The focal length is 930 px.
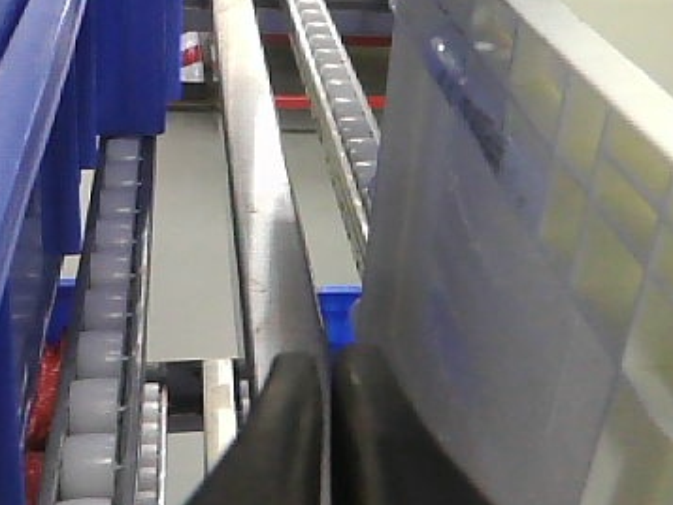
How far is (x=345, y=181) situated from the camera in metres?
0.650

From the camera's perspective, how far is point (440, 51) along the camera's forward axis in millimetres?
328

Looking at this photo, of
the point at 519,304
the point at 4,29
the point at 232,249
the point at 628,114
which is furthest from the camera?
the point at 232,249

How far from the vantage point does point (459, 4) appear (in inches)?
12.02

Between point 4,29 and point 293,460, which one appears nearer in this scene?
point 293,460

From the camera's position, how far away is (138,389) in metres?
0.443

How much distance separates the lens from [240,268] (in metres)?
0.487

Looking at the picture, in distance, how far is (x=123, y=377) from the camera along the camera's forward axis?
0.444 m

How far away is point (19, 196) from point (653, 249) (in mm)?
160

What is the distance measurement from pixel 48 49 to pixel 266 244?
0.200 m

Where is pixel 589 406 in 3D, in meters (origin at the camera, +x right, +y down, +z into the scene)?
(0.059, 0.036, 0.222)

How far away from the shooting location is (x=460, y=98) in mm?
308

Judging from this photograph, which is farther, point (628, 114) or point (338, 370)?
point (628, 114)

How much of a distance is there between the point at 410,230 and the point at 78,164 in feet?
0.861

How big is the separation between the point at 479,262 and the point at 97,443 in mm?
202

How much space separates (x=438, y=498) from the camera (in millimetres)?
84

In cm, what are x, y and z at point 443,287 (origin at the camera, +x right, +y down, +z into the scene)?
(3.9, 1.2, 33.5)

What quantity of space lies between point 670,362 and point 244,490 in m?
0.136

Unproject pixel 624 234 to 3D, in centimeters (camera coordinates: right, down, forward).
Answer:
(6.2, -0.4, 20.2)

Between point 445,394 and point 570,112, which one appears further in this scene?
point 445,394

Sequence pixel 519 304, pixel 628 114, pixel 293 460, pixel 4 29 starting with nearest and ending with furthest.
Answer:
pixel 293 460
pixel 628 114
pixel 519 304
pixel 4 29

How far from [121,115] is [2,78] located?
0.354 metres

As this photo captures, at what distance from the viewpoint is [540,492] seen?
0.246 meters
